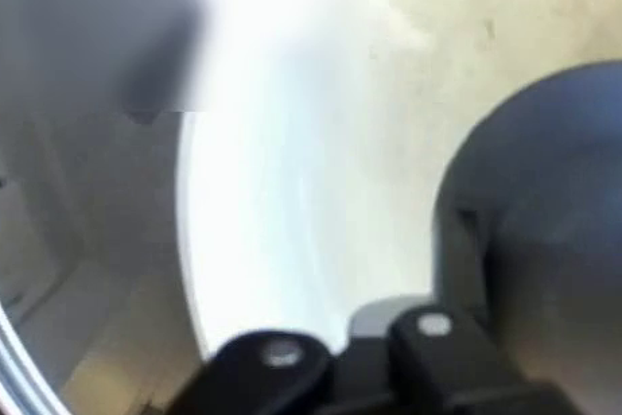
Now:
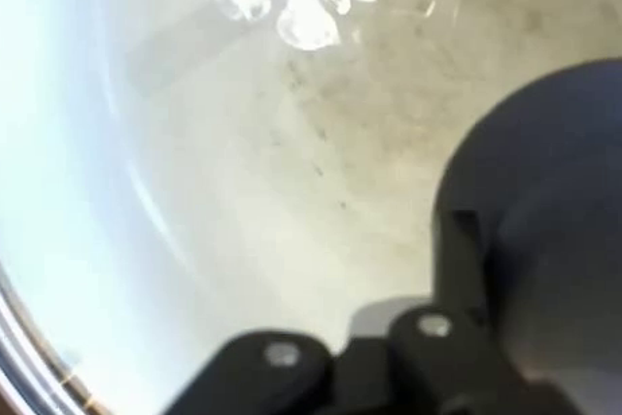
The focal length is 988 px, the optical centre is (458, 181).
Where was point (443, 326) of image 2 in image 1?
on the gripper
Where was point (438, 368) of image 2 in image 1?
on the gripper
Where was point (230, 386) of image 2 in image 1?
on the gripper
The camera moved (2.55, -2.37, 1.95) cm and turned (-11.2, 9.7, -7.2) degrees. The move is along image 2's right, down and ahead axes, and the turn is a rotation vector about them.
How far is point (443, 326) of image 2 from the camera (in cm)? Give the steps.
Match in image 1: it moves with the camera, so can't triangulate
Depth ≈ 12.5 cm
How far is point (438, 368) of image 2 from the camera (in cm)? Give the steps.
Match in image 1: it moves with the camera, so can't triangulate
Depth ≈ 11.4 cm
